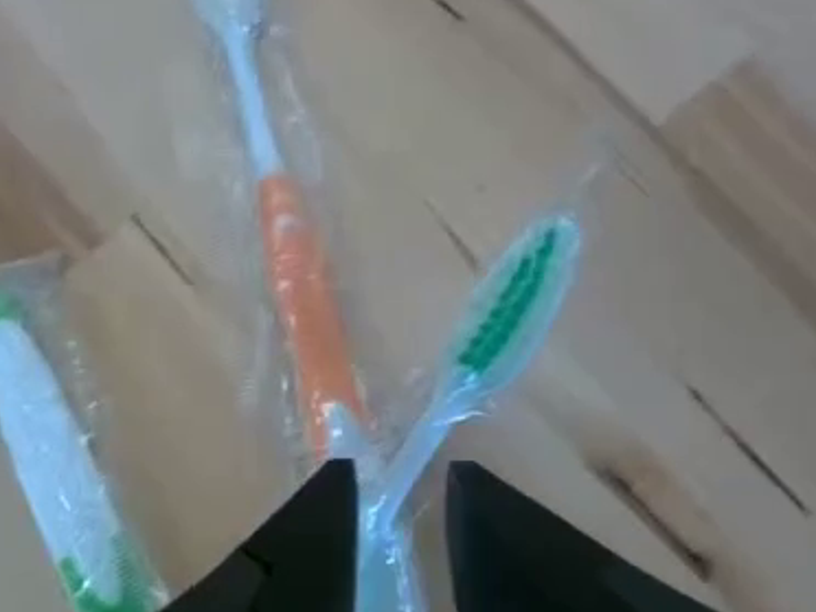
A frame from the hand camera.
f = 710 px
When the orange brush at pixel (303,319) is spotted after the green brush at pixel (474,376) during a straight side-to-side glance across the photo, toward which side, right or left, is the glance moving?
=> Left
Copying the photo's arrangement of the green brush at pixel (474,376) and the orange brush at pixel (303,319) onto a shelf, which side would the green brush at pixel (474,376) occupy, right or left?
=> Right
